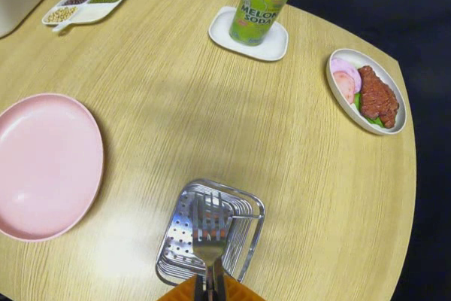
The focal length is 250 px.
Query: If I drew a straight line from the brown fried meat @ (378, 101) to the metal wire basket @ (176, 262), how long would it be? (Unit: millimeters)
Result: 423 mm
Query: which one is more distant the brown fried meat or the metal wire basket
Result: the brown fried meat
